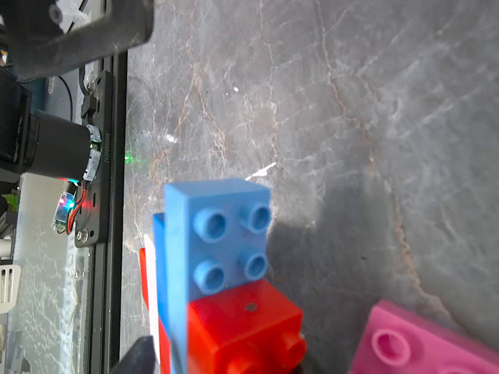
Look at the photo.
The red brick at pixel <246, 342> sideways from the fingers: how far?
Answer:
Right by 0.7 cm
